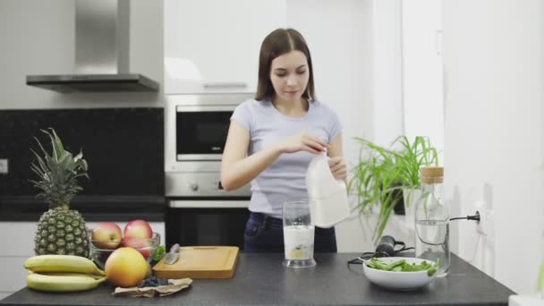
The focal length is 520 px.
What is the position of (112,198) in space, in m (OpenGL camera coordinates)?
(-0.99, -0.28, -3.22)

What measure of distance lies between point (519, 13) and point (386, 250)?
690mm

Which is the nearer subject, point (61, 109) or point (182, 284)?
point (182, 284)

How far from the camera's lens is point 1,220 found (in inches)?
107

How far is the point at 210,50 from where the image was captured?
9.34ft

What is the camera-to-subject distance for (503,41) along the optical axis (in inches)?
53.3

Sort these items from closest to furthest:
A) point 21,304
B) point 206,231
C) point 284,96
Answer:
1. point 21,304
2. point 284,96
3. point 206,231

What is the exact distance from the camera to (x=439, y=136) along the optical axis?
2.53 metres

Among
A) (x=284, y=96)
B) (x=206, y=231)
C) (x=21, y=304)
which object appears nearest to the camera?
(x=21, y=304)

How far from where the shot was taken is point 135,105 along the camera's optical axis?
10.5 feet

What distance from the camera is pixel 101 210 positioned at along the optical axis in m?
2.83

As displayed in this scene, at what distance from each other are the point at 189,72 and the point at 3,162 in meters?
1.40

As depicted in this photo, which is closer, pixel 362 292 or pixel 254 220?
pixel 362 292

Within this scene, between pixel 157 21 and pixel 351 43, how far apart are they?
3.96ft

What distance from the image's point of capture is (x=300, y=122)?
1722 mm

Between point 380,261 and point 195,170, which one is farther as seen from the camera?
point 195,170

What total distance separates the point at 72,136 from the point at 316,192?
91.6 inches

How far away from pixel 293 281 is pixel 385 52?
211 cm

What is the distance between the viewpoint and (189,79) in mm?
2854

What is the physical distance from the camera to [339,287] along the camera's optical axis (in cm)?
117

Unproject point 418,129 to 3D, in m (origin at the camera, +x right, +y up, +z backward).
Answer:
(0.79, 0.13, -2.79)

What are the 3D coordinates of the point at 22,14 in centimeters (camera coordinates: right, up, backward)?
(-156, 87, -325)

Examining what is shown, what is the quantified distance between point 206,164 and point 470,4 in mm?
1752
